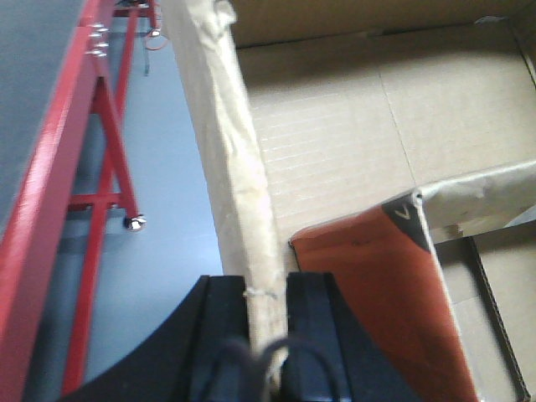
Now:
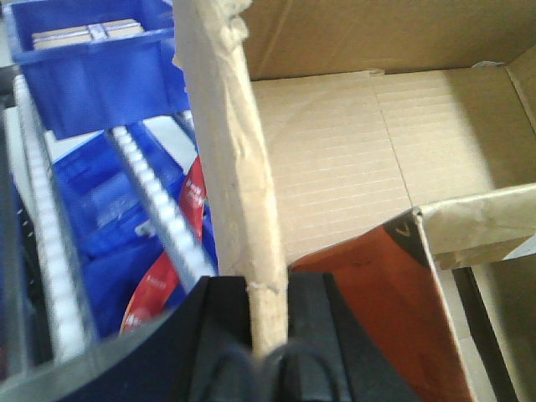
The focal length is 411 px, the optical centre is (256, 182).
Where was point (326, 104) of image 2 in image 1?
[322, 69]
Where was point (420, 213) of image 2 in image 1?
[419, 195]
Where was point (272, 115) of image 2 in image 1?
[266, 83]
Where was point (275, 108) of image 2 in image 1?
[269, 76]
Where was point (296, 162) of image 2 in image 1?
[292, 133]
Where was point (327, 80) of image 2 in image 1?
[323, 43]
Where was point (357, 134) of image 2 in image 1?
[355, 100]
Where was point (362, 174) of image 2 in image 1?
[360, 142]
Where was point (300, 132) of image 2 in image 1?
[296, 101]
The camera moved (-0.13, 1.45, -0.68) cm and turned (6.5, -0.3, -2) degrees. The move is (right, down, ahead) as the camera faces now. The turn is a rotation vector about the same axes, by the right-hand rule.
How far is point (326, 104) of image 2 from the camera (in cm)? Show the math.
Match in image 1: (322, 69)
Lens distortion: small
Corrected for the turn = (322, 69) rotated by (-6.5, 0.3, 2) degrees = (326, 120)
Parallax in y = 120 − 104 = 16 px
Pixels from centre = 120 − 182 = -62 px
Depth = (focal length × move down − pixels from centre × move ahead) ÷ parallax = (411 × 1.45 − (-62) × (-0.68)) ÷ 16 = (595.95 − 42.16) ÷ 16 = 553.79 ÷ 16 = 34.6 cm
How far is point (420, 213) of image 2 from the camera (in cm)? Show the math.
Match in image 1: (419, 195)
Lens distortion: small
Corrected for the turn = (419, 195) rotated by (-6.5, 0.3, 2) degrees = (422, 248)
Parallax in y = 248 − 213 = 35 px
Pixels from centre = 248 − 182 = 66 px
Depth = (focal length × move down − pixels from centre × move ahead) ÷ parallax = (411 × 1.45 − 66 × (-0.68)) ÷ 35 = (595.95 − (-44.88)) ÷ 35 = 640.83 ÷ 35 = 18.3 cm
